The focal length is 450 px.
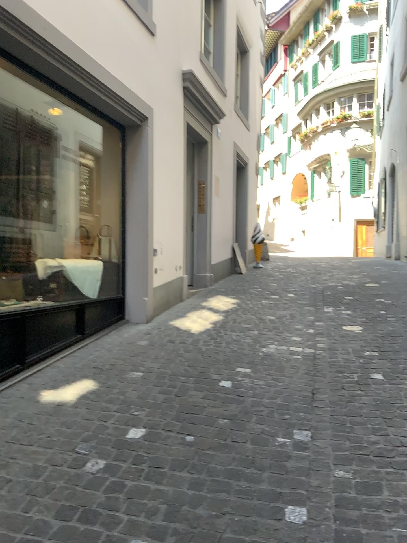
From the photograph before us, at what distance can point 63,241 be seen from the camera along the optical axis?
15.3 ft

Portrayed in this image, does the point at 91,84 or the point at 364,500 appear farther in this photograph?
the point at 91,84

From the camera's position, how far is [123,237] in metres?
5.00

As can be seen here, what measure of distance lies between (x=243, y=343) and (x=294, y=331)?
0.65 metres

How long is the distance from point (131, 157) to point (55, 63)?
162 centimetres

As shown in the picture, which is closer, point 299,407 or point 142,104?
point 299,407

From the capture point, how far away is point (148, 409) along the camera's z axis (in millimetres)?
2727

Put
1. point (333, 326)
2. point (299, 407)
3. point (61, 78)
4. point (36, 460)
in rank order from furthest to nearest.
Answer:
point (333, 326)
point (61, 78)
point (299, 407)
point (36, 460)

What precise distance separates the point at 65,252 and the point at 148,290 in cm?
94

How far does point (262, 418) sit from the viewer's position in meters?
2.63

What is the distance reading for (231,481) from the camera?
2.03 m

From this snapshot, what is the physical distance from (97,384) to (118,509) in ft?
4.37

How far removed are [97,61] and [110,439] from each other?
2891 mm

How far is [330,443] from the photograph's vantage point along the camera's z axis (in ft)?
7.70

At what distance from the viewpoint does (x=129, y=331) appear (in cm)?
437

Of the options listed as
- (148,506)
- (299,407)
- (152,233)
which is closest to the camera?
(148,506)

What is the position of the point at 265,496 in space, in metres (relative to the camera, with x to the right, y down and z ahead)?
(0.26, 0.97, 1.94)

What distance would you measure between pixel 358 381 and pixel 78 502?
201cm

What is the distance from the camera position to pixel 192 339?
414 centimetres

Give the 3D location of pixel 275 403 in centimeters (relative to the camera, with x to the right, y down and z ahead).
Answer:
(44, 83, 282)

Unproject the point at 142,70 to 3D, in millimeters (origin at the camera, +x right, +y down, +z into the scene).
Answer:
(-639, -2047, 4633)

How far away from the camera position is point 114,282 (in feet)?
16.1
